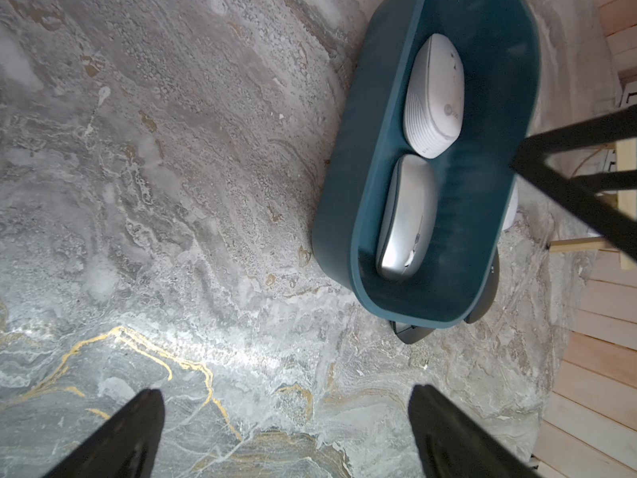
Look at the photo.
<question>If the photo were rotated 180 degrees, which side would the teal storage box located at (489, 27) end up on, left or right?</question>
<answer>Left.</answer>
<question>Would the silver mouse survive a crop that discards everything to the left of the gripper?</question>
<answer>Yes.</answer>
